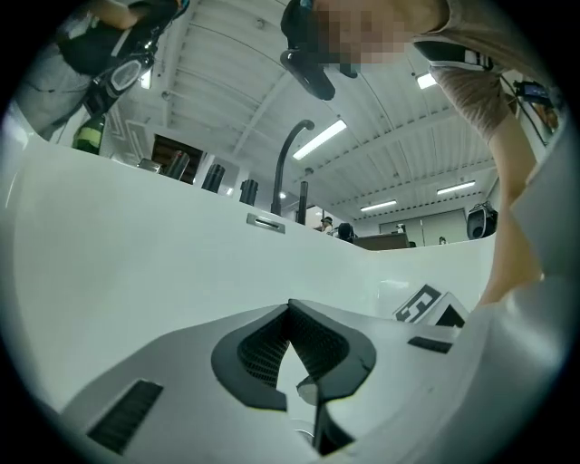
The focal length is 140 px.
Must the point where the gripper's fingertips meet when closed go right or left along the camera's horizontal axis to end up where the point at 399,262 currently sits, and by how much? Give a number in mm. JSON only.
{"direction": "right", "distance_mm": 554}

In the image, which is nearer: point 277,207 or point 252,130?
point 277,207

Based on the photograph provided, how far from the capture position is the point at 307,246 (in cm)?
40.7

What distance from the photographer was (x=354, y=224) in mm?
5407

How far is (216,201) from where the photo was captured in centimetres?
27.3

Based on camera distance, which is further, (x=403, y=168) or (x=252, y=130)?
(x=403, y=168)

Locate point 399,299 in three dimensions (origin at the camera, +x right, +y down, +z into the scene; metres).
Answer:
(0.540, 0.333, 0.537)

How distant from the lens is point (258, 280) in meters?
0.291

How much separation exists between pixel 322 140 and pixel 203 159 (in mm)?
2758

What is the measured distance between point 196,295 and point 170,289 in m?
0.047

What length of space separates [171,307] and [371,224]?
5968mm

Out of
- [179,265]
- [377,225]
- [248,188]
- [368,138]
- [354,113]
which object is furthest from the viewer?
[377,225]

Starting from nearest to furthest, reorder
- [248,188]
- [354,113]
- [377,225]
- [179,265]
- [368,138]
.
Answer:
1. [179,265]
2. [248,188]
3. [354,113]
4. [368,138]
5. [377,225]

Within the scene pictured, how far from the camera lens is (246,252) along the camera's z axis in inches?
11.44

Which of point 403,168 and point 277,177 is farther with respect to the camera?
point 403,168

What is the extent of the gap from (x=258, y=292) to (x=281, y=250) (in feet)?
0.380

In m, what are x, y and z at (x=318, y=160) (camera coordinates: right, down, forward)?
(0.635, -1.644, 2.886)

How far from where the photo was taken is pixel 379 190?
11.658 ft

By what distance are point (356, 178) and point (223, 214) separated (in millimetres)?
3769

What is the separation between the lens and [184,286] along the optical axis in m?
0.201

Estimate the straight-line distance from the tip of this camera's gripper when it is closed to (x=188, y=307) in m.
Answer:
0.226

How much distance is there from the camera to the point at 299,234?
1.307ft

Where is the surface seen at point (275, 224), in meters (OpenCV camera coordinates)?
(-0.041, -0.022, 0.352)

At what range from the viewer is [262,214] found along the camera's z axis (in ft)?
1.104

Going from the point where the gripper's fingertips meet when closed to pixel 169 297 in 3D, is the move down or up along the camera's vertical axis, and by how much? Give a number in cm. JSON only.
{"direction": "down", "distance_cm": 6.0}

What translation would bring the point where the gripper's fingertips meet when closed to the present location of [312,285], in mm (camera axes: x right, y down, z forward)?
(54, 99, 270)

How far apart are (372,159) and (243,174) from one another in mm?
2915
